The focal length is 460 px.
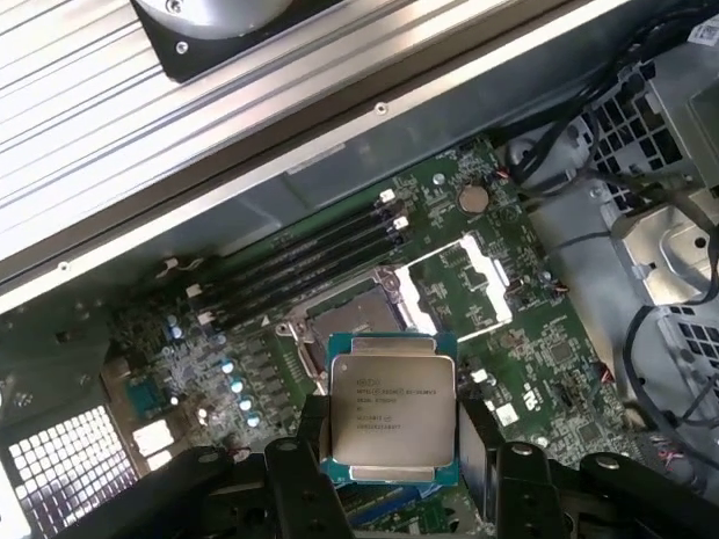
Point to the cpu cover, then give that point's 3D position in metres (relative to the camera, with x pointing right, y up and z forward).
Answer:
[464, 279], at (0.073, -0.007, 0.320)

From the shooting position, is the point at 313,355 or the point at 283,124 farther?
the point at 313,355

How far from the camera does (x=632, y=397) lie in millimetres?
328

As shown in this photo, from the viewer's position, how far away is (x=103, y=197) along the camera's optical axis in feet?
1.163

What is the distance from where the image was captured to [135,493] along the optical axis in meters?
0.092

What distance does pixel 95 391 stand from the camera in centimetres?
28.8

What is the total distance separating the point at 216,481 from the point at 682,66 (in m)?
0.289

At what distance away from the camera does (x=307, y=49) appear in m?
0.352

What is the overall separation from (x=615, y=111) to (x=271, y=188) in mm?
215

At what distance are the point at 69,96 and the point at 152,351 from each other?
8.38 inches

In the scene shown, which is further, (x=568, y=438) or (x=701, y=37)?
(x=568, y=438)

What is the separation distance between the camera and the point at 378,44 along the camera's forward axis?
13.80 inches

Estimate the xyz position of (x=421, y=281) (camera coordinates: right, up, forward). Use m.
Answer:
(0.043, -0.008, 0.321)

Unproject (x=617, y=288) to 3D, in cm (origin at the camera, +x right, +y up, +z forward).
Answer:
(18.8, -1.4, 33.3)

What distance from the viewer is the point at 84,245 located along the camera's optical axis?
177 mm

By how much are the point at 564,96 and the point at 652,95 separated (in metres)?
0.093

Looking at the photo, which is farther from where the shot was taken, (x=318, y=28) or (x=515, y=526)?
(x=318, y=28)

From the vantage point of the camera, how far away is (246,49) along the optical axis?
349 millimetres
